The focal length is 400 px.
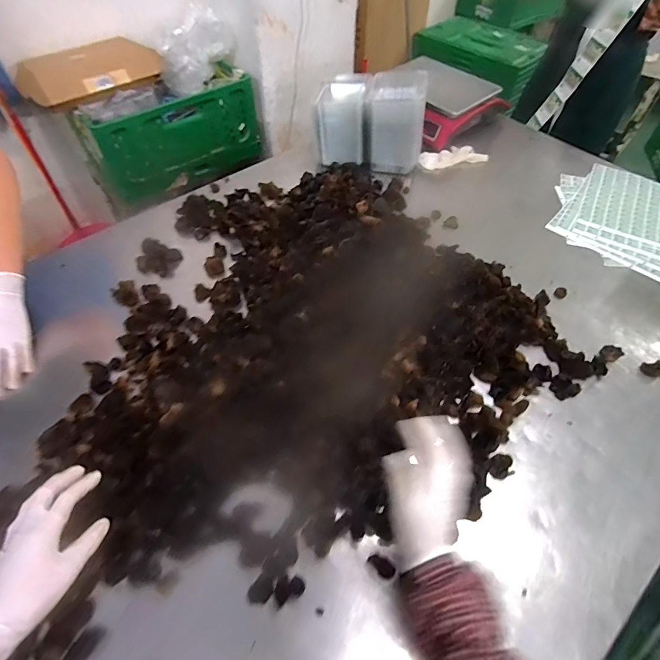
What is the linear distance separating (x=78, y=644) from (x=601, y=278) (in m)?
1.07

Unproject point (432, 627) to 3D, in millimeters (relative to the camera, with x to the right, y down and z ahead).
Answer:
(99, 289, 389)

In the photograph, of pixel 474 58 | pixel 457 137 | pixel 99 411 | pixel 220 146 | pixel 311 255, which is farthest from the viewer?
pixel 474 58

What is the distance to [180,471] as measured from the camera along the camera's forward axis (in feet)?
1.85

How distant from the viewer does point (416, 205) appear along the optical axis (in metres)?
1.06

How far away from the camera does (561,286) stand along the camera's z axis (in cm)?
83.4

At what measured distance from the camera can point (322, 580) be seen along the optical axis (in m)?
0.52

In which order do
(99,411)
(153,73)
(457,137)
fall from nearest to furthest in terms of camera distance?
(99,411)
(457,137)
(153,73)

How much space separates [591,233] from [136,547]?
1086 millimetres

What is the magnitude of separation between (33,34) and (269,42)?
0.74 metres

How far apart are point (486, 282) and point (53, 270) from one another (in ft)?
2.82

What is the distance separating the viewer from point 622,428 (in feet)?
2.19

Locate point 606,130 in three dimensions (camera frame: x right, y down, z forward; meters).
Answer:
(1.155, -0.833, 1.679)

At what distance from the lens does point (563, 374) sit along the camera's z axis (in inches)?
27.28

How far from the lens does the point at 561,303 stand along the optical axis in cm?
80.2

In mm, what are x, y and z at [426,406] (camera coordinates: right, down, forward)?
(152, 121, 634)

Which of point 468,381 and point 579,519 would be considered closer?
point 579,519

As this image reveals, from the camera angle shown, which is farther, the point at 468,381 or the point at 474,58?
the point at 474,58

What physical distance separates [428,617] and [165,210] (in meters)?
0.89

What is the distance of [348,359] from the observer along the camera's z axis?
60.6cm

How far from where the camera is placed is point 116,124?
1237 millimetres

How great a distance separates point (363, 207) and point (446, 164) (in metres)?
0.38
